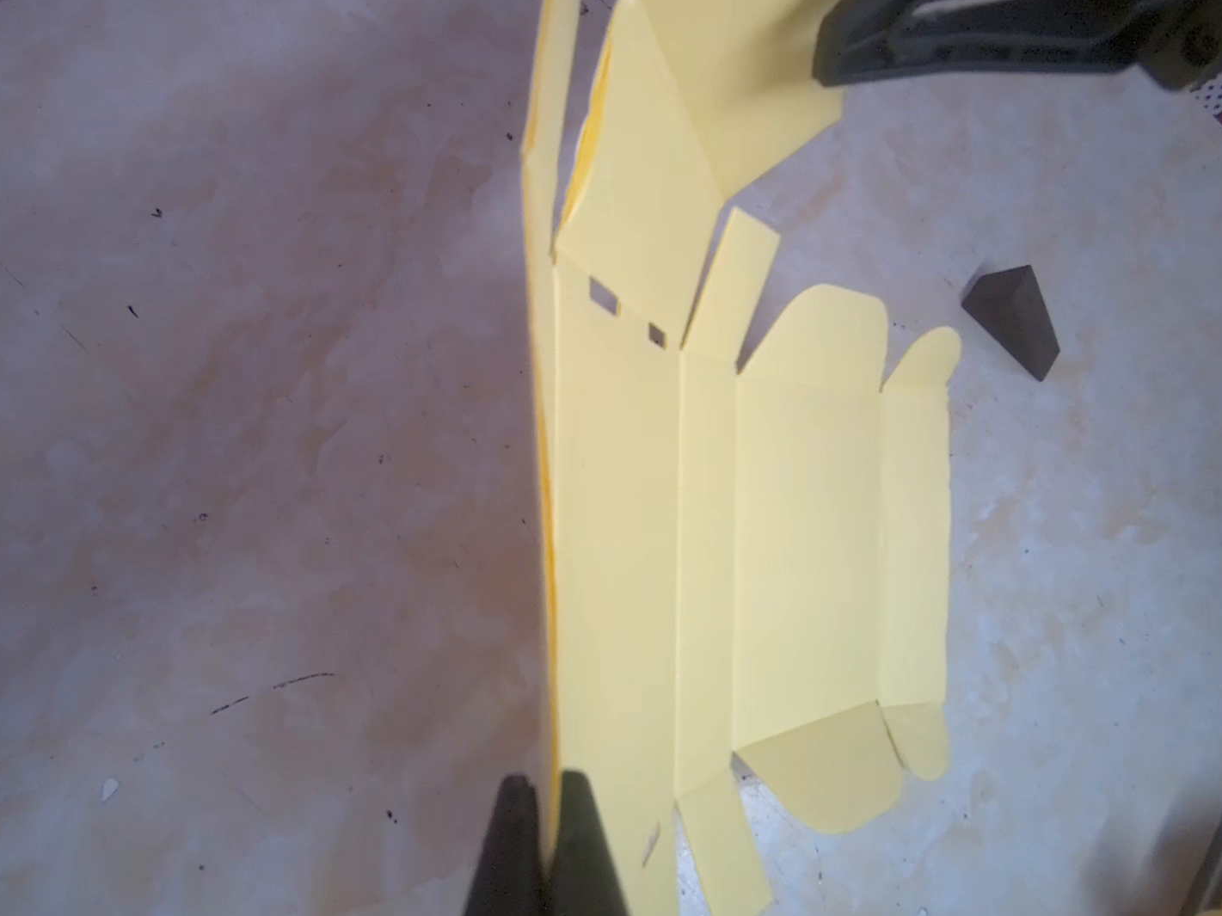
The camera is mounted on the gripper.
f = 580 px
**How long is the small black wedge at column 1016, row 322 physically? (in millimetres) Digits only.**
65

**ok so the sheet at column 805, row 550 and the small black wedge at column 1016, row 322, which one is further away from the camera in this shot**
small black wedge

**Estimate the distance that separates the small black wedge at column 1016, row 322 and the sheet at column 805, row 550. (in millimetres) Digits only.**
210

